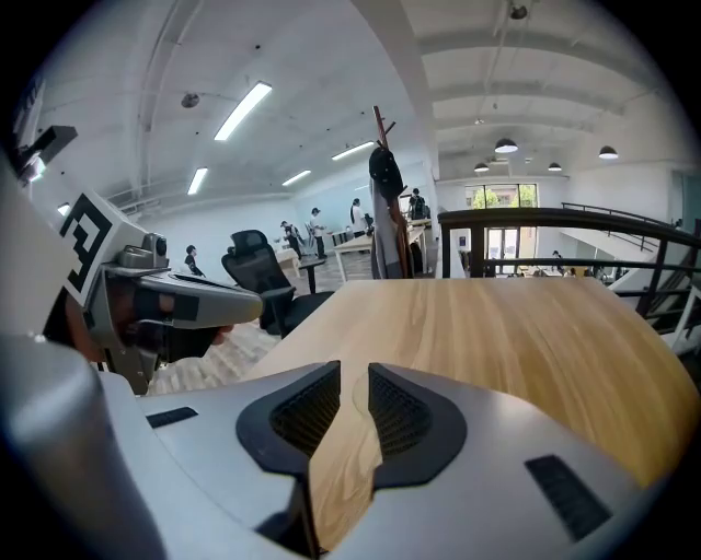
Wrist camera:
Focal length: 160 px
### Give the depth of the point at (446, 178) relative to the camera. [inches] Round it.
Roughly 185 in from the viewpoint.

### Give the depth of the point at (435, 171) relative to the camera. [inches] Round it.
Roughly 155 in from the viewpoint.

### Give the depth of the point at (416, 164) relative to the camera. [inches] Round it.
Roughly 158 in from the viewpoint.

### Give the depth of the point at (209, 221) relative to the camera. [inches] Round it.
Roughly 143 in from the viewpoint.

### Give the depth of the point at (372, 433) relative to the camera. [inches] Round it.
Roughly 8 in from the viewpoint.

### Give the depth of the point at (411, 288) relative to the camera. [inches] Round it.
Roughly 24 in from the viewpoint.

